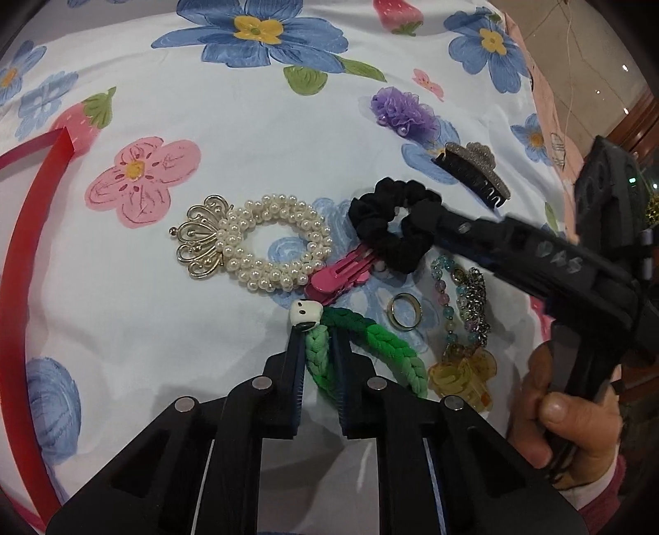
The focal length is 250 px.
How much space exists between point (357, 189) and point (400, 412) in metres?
0.147

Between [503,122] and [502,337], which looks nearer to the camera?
[502,337]

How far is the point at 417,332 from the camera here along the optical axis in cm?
14.6

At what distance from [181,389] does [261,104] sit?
21.5 cm

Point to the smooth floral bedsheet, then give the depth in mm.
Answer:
(246, 123), 168 mm

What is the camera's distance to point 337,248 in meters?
0.148

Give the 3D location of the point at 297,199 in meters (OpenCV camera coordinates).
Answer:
(-0.013, -0.044, 0.154)

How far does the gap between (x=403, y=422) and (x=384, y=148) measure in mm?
216

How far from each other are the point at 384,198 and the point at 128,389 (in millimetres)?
181

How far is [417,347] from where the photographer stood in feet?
0.463

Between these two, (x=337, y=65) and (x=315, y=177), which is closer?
(x=315, y=177)

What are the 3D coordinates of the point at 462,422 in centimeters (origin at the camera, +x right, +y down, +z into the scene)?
(4.3, 4.5, 5.7)

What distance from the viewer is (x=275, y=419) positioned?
0.068 metres

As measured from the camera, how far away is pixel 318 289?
0.415ft

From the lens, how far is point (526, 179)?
36.8 centimetres

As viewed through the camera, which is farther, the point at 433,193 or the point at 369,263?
the point at 433,193

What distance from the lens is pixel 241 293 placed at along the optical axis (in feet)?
0.407

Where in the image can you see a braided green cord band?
(386, 343)

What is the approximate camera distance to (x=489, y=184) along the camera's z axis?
0.217 m
